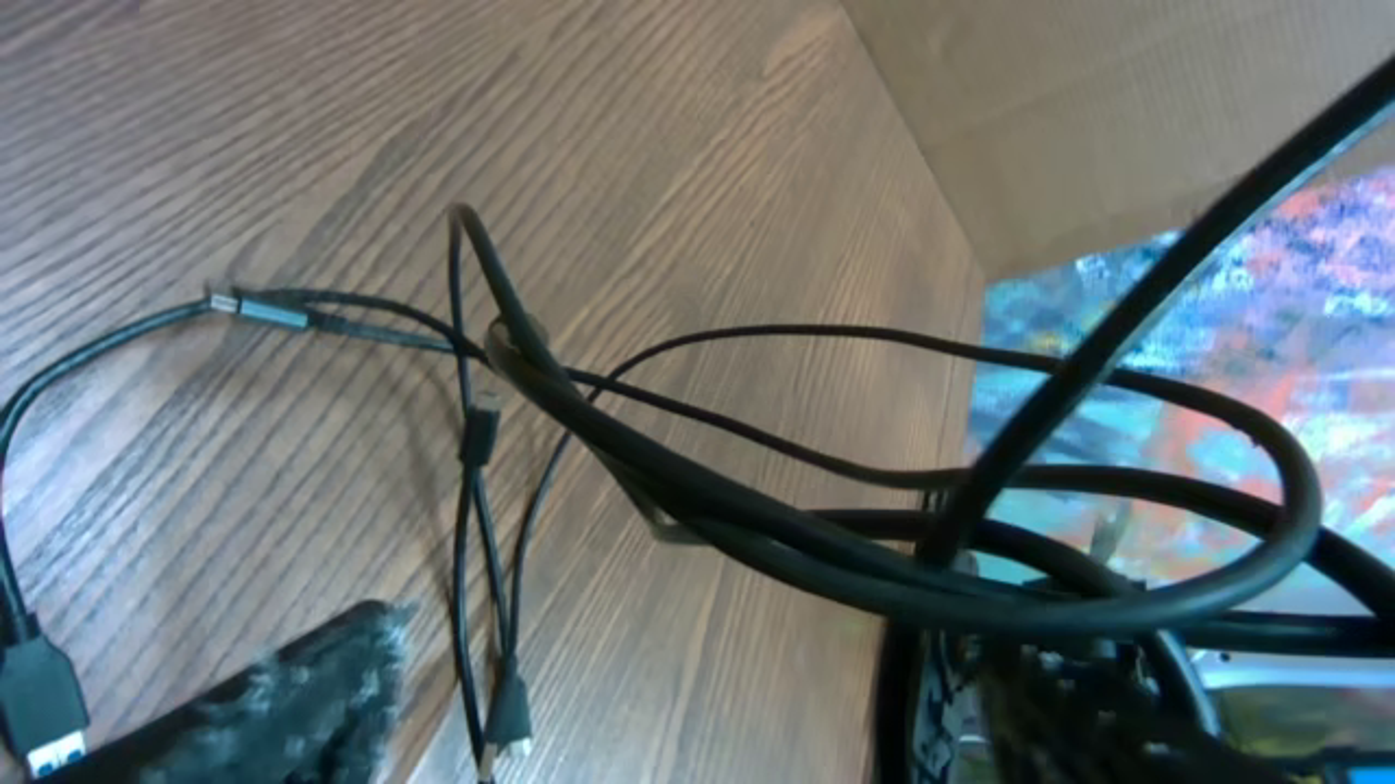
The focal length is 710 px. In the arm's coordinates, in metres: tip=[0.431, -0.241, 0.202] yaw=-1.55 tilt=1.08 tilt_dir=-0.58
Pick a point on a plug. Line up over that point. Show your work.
Plug: at (40, 693)
Where the gripper would land: (229, 647)
Error right in the picture ≈ -0.043 m
Error up in the picture ≈ -0.012 m
Picture right, in the arm's axes = (cos(yaw), sin(yaw)) = (cos(-1.55), sin(-1.55)) = (0.021, -1.000)
Picture up, in the arm's axes = (-sin(yaw), cos(yaw)) = (1.000, 0.021)
Move = error right * picture right + error up * picture up = -0.043 * (0.021, -1.000) + (-0.012) * (1.000, 0.021) = (-0.013, 0.043) m
New position = tip + move = (0.431, -0.241) + (-0.013, 0.043) = (0.418, -0.198) m
Distance to move = sqrt((-0.013)^2 + 0.043^2) = 0.045 m
Lined up before moving (within 0.02 m)? 0.045 >= 0.02, so no
